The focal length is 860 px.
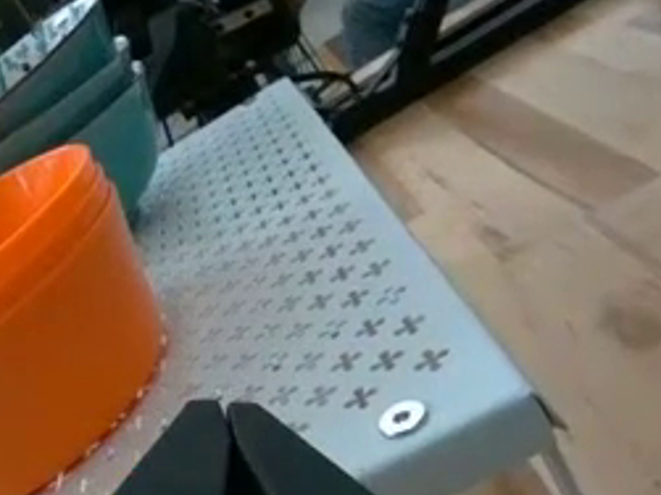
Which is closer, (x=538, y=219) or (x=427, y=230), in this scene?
(x=538, y=219)

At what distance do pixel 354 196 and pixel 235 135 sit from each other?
5.41 inches

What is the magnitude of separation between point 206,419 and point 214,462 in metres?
0.013

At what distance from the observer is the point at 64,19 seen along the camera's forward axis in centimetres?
33.5

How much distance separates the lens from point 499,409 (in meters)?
0.157

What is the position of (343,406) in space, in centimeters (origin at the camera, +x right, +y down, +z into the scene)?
(0.2, 3.3, 17.8)

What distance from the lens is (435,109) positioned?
71.5 centimetres

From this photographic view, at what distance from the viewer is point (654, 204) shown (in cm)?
45.3

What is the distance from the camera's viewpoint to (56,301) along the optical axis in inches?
7.58

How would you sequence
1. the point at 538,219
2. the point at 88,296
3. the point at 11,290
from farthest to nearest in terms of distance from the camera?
the point at 538,219 > the point at 88,296 > the point at 11,290

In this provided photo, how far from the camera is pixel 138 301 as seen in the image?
22.8 cm

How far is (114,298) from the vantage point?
0.702 feet

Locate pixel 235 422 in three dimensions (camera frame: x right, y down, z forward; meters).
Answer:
(-0.011, 0.020, 0.098)

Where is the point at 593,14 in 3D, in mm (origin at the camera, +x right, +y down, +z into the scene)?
(195, -177, 718)

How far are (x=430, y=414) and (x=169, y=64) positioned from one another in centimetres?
40.6

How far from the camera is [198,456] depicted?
8.4 cm

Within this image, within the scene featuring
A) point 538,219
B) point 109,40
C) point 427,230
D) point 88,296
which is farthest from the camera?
point 427,230

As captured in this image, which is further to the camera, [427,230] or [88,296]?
[427,230]

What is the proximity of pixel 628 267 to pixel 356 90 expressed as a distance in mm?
405

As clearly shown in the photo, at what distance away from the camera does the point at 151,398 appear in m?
0.221

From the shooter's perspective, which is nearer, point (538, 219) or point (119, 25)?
point (538, 219)

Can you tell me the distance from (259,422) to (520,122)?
0.542m

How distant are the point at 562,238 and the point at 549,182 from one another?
0.219 ft
